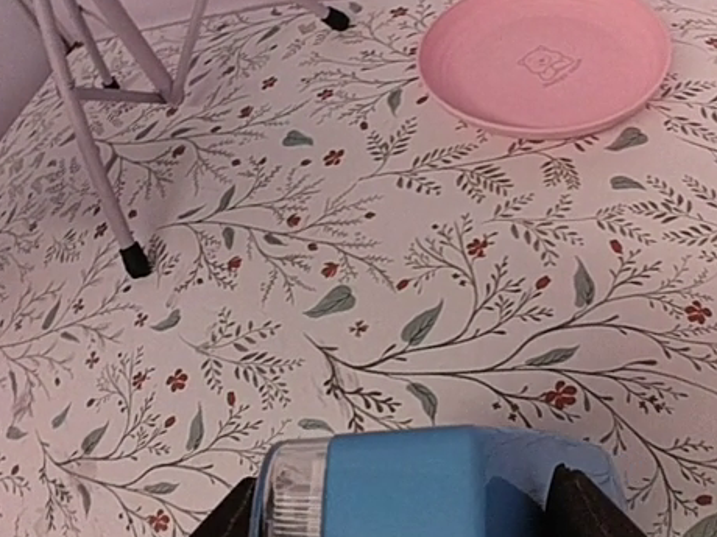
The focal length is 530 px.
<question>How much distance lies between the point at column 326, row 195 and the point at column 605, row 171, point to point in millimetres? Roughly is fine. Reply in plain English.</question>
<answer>Around 196 mm.</answer>
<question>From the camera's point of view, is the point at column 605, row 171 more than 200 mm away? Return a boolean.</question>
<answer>true</answer>
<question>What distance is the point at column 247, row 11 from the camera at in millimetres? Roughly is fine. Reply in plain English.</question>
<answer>I'd say 590 mm.</answer>
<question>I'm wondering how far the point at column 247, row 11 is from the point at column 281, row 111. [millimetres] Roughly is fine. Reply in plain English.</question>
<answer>It's about 232 mm.</answer>
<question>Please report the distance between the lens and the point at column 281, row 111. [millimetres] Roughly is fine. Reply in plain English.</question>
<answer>About 455 mm from the camera.</answer>
